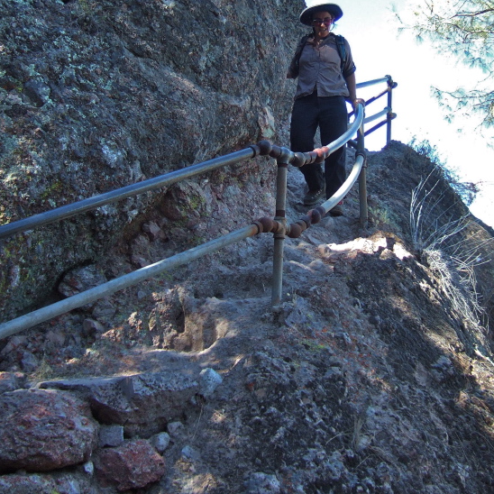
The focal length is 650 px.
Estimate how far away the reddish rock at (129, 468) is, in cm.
219.7
